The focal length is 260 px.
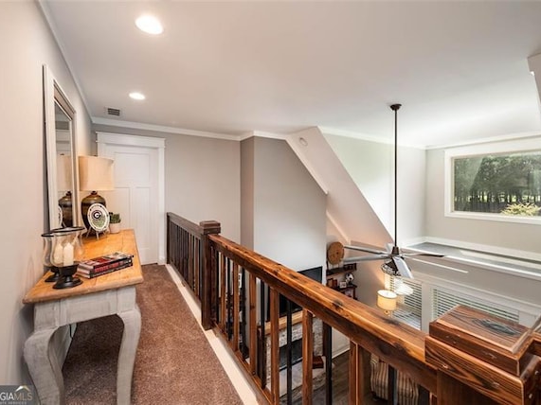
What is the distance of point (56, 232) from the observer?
1.33m

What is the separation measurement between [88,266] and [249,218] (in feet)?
10.8

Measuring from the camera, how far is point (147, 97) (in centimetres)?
301

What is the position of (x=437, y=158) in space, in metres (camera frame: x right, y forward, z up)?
(3.36, 5.10, 0.89)

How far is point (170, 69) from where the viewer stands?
234cm

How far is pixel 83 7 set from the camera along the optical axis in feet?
5.19

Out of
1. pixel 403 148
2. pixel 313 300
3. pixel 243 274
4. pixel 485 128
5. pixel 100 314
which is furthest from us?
pixel 403 148

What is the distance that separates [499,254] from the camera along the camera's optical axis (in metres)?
4.21

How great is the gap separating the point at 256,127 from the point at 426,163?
3.65 meters

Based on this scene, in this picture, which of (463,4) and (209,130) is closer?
(463,4)

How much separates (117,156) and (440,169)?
19.0 feet

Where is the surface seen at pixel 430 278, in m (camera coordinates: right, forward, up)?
(3.01, 4.75, -1.43)

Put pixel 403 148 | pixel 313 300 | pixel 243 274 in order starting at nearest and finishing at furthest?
pixel 313 300 → pixel 243 274 → pixel 403 148

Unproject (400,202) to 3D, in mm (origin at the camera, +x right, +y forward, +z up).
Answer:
(2474, 4832, 10)

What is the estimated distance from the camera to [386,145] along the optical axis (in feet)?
15.2

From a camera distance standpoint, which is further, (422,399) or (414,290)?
(414,290)

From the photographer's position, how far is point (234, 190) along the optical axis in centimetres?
490

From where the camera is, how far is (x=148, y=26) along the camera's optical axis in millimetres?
1733

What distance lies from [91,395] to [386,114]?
389 cm

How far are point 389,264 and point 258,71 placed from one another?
8.35 feet

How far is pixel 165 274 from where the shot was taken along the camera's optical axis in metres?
3.58

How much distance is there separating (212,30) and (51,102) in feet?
3.66

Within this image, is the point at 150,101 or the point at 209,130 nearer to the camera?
the point at 150,101
